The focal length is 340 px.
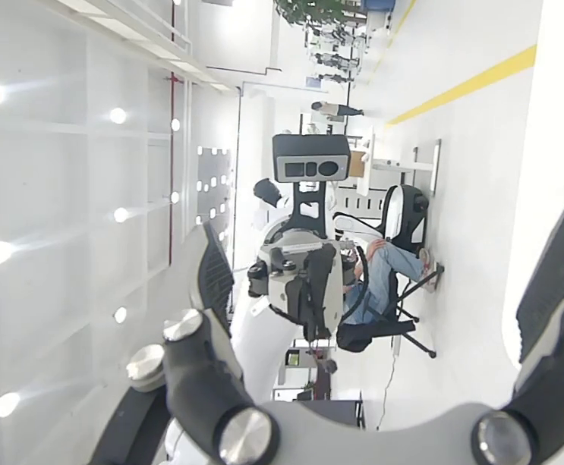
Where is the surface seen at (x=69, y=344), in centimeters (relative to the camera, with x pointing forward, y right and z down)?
(539.2, -250.4, 136.0)

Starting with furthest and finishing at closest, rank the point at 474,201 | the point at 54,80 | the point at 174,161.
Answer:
the point at 174,161
the point at 54,80
the point at 474,201

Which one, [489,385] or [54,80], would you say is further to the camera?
[54,80]

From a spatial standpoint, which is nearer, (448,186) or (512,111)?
(512,111)

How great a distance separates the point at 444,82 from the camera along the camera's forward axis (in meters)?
2.471

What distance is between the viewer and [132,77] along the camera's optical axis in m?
6.157

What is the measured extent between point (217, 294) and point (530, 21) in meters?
2.003

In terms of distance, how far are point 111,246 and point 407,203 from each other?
4.753 metres

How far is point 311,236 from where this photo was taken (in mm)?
336

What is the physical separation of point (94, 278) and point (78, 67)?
9.368ft

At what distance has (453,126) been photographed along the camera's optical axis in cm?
224.4

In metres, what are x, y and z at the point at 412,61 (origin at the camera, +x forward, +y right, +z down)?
(3.457, 1.468, -1.960)

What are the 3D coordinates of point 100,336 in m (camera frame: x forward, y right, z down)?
(5.880, -2.376, 1.407)

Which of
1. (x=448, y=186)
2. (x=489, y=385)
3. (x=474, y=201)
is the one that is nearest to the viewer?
(x=489, y=385)

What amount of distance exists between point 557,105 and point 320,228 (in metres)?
0.321

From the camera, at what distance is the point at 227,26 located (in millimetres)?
6583

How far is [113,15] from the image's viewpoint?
4.820 m

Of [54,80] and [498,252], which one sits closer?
[498,252]

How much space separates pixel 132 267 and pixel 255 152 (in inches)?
111.51

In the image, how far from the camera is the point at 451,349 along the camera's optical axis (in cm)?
216.2

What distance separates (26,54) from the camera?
15.190ft

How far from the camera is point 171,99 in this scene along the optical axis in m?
7.126

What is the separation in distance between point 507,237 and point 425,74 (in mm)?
2200
